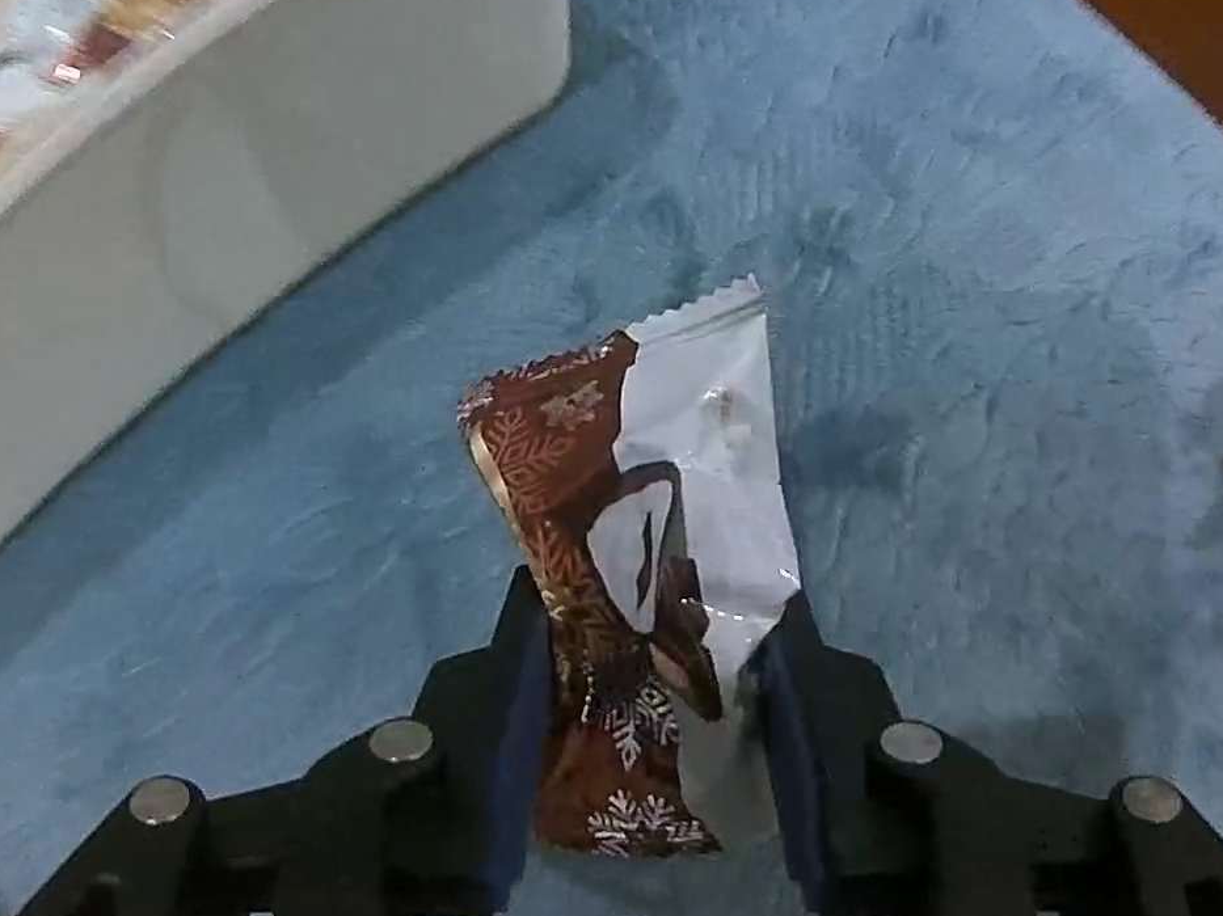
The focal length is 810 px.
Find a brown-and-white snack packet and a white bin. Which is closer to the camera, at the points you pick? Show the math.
Brown-and-white snack packet: at (628, 454), depth ~ 9.6 cm
White bin: at (241, 147), depth ~ 13.9 cm
Compare the depths: 9.6 < 13.9
Answer: brown-and-white snack packet
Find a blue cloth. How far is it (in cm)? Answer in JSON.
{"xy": [1036, 283], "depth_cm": 16.7}
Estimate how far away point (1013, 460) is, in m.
0.15
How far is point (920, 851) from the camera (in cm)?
6.0
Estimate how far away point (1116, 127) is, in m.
0.18
